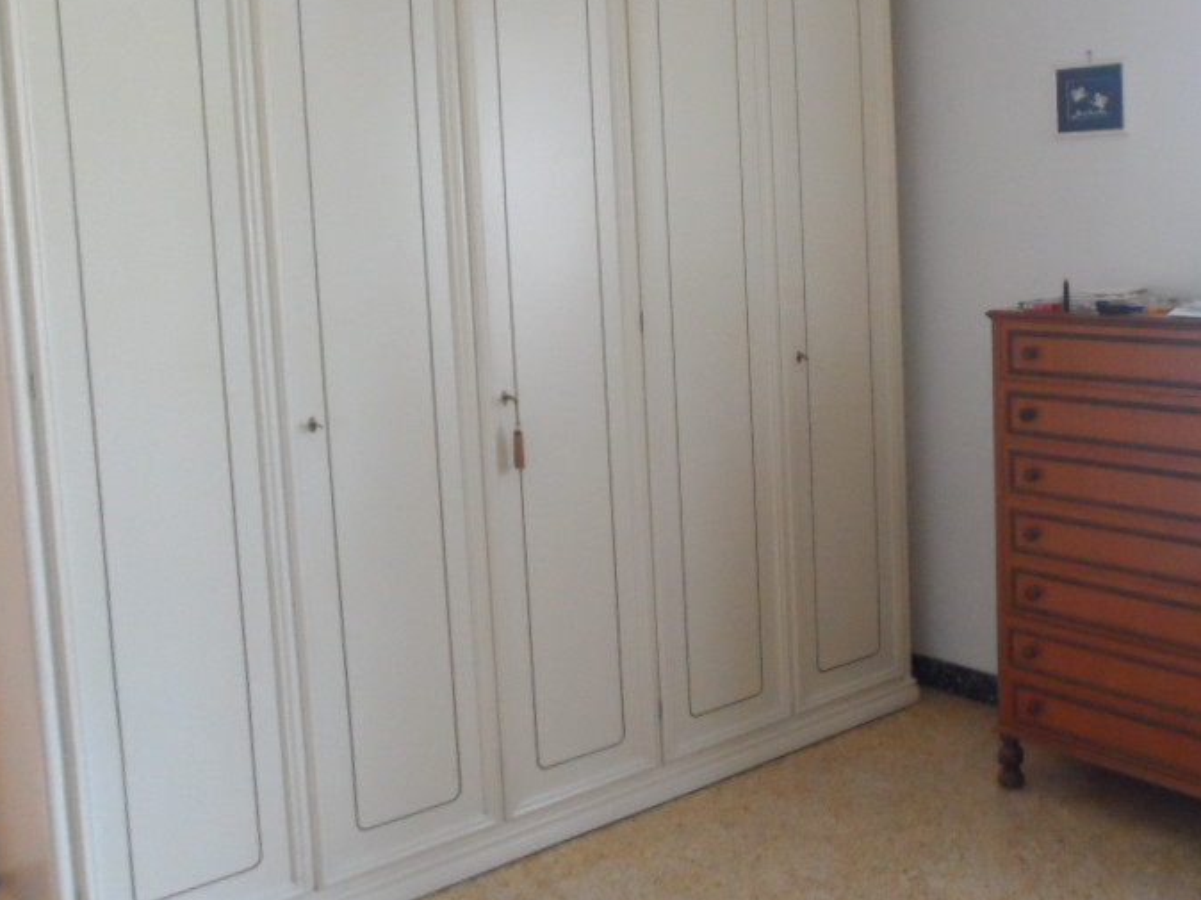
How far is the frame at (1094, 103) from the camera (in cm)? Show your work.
Endpoints: (1089, 64), (1089, 133)
Actual size ≈ 18.9 cm
Size in pixels = 133 − 64 = 69 px
Focal length ≈ 1320 px
Distance from the camera = focal length × actual size / size in pixels = 1320 × 18.9 / 69 = 361.6 cm
